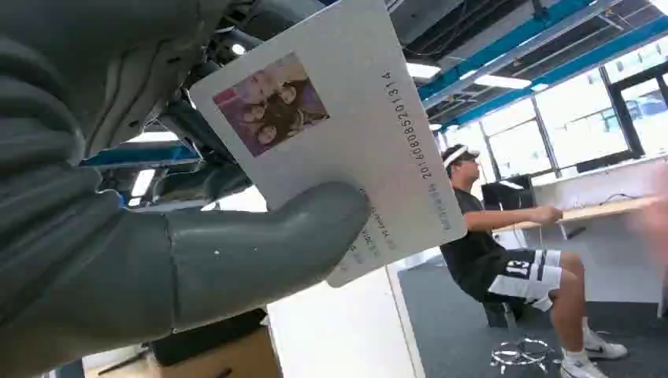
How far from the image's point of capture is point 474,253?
6.102 ft

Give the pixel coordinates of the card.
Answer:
(347,134)
